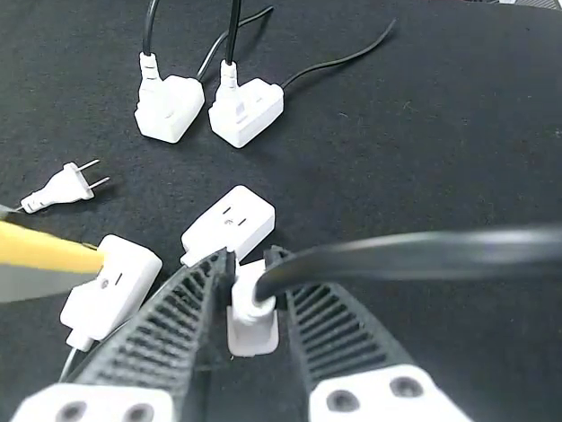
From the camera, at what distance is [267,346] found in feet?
0.385

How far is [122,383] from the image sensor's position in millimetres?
78

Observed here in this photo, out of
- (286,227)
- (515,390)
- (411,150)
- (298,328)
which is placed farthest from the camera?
(411,150)

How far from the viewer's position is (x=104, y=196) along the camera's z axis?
256 millimetres

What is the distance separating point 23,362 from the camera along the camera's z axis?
20.2cm

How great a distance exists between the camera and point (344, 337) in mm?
88

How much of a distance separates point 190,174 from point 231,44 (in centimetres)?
8.5

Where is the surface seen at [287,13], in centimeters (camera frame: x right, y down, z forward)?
(0.6, -17.3, 35.8)

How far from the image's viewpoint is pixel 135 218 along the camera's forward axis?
24.6cm

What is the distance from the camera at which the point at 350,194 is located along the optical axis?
253mm

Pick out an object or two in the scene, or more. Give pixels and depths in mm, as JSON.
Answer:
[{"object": "plug", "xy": [250, 326], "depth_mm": 112}, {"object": "bench", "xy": [444, 130], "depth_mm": 279}, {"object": "socket", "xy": [232, 221], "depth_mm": 221}]

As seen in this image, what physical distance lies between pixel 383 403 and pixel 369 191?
191mm

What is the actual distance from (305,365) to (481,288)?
17.1cm

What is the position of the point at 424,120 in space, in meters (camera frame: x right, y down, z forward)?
(0.100, -0.063, 0.284)

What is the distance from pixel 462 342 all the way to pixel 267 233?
4.50 inches

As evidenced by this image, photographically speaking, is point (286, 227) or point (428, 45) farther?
point (428, 45)

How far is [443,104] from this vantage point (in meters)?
0.292

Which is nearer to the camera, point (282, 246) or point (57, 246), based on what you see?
point (57, 246)
